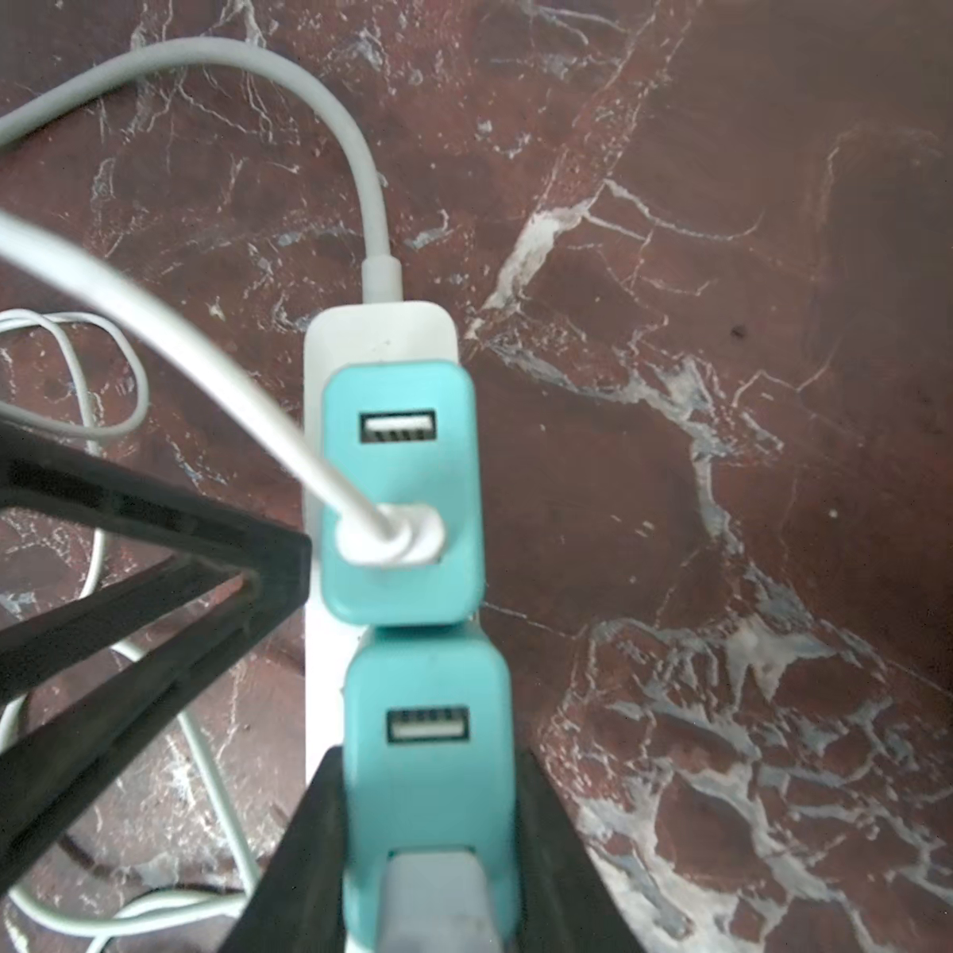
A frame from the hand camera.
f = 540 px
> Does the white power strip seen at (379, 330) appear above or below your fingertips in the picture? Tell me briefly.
In the picture, the white power strip seen at (379, 330) is above the fingertips.
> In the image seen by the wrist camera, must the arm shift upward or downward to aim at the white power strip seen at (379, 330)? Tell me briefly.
Up, in the image.
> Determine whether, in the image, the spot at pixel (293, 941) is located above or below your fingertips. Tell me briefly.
In the image, the spot at pixel (293, 941) is below the fingertips.
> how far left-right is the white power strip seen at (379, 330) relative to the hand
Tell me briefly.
About 1.3 centimeters left, I think.
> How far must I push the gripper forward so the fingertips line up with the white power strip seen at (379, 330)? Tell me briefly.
About 7.6 centimeters along the axis.
